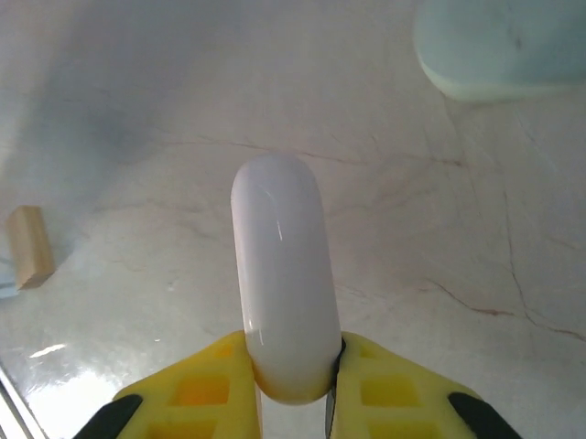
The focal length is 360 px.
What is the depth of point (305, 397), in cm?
7.5
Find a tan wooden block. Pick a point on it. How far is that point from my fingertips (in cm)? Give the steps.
Where the fingertips would meet: pixel (294, 356), depth ≈ 9.3 cm
Tan wooden block: pixel (33, 261), depth ≈ 26.3 cm
Forward = object depth - fingertip depth = 26.3 - 9.3 = 17.0 cm
Right of the fingertips ≈ -19.0 cm
Down from the fingertips ≈ -0.5 cm
Distance = √(forward² + right² + down²) = √(17.0² + (-19.0)² + (-0.5)²) = 25.5 cm
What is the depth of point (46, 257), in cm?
26.9
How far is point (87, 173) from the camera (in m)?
0.255
